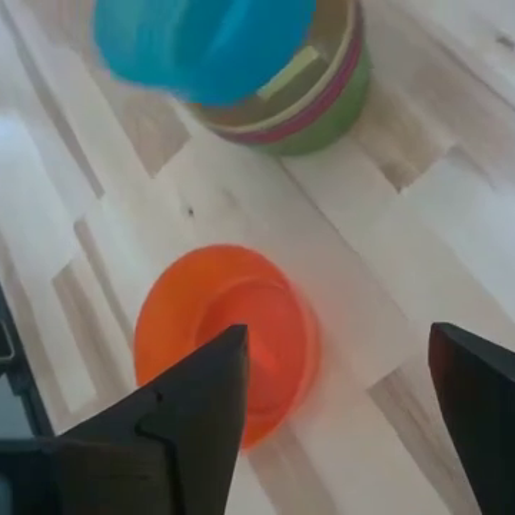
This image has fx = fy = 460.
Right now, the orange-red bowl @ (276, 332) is 0.189 m from the gripper tips.
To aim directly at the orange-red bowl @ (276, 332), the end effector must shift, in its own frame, down.
